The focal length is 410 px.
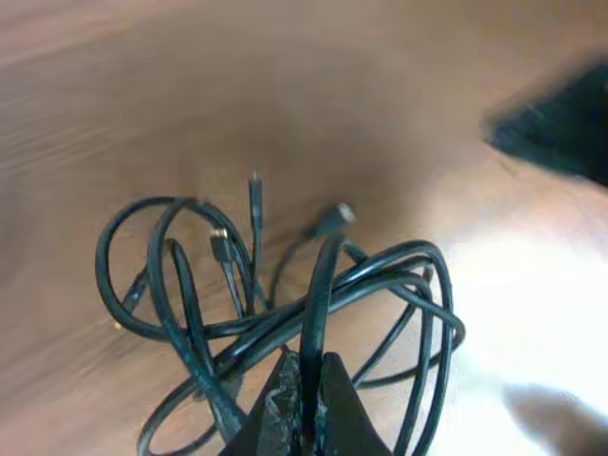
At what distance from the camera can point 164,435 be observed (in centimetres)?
34.3

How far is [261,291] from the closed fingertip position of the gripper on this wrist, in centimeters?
28.2

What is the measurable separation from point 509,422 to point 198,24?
0.50m

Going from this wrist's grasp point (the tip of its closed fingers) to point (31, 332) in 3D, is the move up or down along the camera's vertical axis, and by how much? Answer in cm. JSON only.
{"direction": "down", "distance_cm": 5.1}

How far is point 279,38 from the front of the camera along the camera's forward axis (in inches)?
16.52

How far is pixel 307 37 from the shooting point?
425 millimetres

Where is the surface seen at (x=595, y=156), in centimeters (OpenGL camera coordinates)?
(15.9, 3.9, -21.7)

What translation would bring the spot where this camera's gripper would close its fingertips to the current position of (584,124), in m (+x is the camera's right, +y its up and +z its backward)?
(0.145, 0.088, -0.114)

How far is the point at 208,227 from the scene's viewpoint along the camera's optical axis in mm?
377

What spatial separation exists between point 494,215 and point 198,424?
349mm

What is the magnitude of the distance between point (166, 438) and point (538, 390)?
35.6 cm

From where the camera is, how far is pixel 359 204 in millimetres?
403

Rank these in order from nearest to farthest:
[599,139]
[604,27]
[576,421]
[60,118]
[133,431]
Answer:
[599,139] → [133,431] → [60,118] → [576,421] → [604,27]

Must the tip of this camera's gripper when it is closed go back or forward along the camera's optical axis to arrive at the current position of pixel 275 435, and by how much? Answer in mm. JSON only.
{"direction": "back", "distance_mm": 35}

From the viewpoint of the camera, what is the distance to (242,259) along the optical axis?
0.37m

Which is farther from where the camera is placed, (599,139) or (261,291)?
(261,291)

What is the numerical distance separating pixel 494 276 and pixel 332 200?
0.18 meters

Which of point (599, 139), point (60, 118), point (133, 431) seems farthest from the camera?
point (60, 118)

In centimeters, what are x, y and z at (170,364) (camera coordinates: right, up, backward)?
(-11.4, -11.6, -35.3)

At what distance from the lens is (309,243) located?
389 millimetres

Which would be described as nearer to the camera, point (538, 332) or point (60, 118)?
point (60, 118)

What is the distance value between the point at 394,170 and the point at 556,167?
8.09 inches

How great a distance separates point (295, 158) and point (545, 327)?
309 mm

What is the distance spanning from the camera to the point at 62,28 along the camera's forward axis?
0.39 meters

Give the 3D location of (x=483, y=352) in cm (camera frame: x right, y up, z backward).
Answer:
(17.8, -12.4, -40.0)

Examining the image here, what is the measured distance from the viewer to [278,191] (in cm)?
39.3

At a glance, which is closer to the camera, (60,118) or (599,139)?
(599,139)
